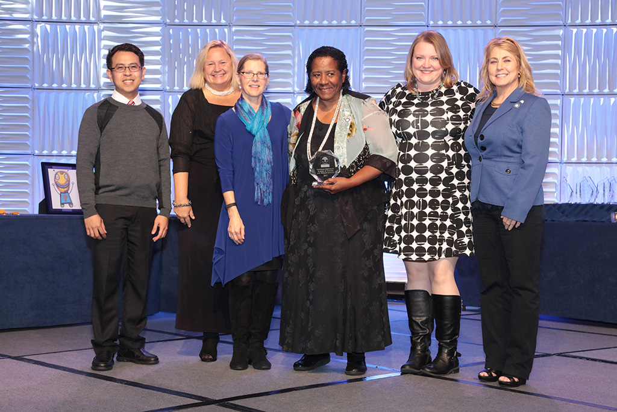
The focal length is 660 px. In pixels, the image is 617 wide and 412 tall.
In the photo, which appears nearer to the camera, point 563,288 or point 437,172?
point 437,172

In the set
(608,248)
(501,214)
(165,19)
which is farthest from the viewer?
(165,19)

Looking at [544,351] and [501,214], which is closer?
[501,214]

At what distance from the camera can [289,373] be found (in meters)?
3.22

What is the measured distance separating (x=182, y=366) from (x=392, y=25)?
500cm

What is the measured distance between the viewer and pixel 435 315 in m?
3.26

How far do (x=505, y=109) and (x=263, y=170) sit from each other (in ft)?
3.87

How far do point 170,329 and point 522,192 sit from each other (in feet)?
9.12

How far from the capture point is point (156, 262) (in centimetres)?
535

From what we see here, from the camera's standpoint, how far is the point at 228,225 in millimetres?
3301

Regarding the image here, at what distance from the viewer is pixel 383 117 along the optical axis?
3186 mm

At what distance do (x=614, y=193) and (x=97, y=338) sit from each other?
559 cm

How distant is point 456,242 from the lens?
316 cm

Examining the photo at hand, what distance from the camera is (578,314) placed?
504 cm

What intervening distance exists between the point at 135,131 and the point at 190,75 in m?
3.82

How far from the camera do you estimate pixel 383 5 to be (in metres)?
7.20

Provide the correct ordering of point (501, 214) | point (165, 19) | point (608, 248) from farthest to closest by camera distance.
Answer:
1. point (165, 19)
2. point (608, 248)
3. point (501, 214)

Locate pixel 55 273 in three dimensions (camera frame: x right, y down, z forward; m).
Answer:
(-1.76, 0.47, 4.55)

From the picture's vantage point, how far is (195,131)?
11.7 ft

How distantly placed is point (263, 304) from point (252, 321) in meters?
0.11

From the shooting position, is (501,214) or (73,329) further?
(73,329)

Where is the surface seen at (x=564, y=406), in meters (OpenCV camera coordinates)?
(1.02, 0.80, 2.62)

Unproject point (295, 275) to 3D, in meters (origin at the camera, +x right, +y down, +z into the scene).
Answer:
(-0.06, 0.34, 3.20)
